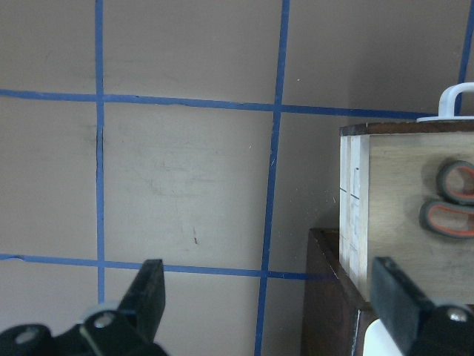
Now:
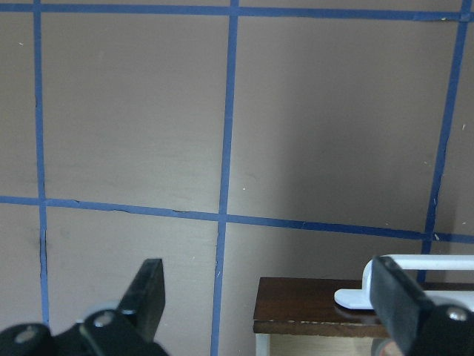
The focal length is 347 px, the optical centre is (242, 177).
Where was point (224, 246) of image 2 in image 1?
[279, 135]
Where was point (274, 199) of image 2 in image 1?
[325, 88]
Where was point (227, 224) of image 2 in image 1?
[282, 114]
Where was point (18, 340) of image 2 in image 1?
on the gripper
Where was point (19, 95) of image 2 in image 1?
out of view
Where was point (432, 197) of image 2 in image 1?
hidden
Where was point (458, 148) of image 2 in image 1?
out of view
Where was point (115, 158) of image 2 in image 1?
[176, 52]
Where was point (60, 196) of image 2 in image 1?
[119, 92]
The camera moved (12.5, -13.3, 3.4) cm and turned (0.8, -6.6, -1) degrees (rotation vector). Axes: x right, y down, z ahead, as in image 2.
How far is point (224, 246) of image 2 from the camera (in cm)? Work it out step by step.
In image 1: (279, 135)
Lens distortion: small
Corrected for the turn = (279, 135) rotated by (-0.8, 6.6, 1) degrees = (321, 140)
Parallax in y = 140 - 246 = -106 px
Pixels from centre = 140 - 177 = -37 px
Depth = (focal length · move down - pixels from centre · move ahead) / parallax = (347 · (-13.3) - (-37) · 3.4) / (-106) = (-4615.1 - (-125.8)) / (-106) = -4489.3 / (-106) = 42.4 cm
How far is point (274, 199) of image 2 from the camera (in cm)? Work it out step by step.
In image 1: (325, 88)
Lens distortion: small
Corrected for the turn = (325, 88) rotated by (-0.8, 6.6, 1) degrees = (370, 92)
Parallax in y = 92 - 199 = -107 px
Pixels from centre = 92 - 177 = -85 px
Depth = (focal length · move down - pixels from centre · move ahead) / parallax = (347 · (-13.3) - (-85) · 3.4) / (-107) = (-4615.1 - (-289)) / (-107) = -4326.1 / (-107) = 40.4 cm
